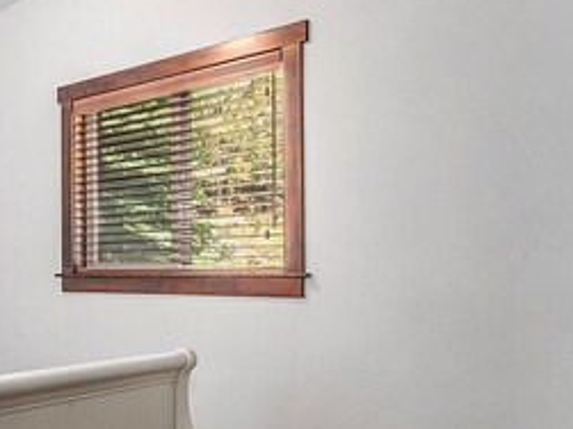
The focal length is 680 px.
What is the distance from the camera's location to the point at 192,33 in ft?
9.35

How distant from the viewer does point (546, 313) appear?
84.5 inches

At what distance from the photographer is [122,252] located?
9.90ft

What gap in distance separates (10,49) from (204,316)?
1.88 metres

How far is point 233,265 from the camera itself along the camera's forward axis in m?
2.69

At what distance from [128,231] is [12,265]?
2.71 feet

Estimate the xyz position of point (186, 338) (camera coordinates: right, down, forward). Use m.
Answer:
(-0.42, 0.51, 2.78)

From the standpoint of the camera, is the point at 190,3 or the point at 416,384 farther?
the point at 190,3

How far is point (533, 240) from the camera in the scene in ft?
7.15

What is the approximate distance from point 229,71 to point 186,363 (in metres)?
1.16

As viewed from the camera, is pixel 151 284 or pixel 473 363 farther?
pixel 151 284

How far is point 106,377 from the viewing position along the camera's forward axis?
6.43ft

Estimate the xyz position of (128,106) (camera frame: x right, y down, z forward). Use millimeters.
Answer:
(-715, -487, 3034)

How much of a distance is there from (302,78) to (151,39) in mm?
785

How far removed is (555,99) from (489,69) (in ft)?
0.68

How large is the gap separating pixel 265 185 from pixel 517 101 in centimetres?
86

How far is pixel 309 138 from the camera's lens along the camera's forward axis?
100 inches

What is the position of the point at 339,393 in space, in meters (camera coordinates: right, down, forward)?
(0.16, 0.62, 2.42)

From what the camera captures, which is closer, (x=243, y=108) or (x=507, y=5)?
(x=507, y=5)

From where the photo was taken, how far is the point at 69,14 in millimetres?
3257

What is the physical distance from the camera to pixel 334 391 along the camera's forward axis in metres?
2.43
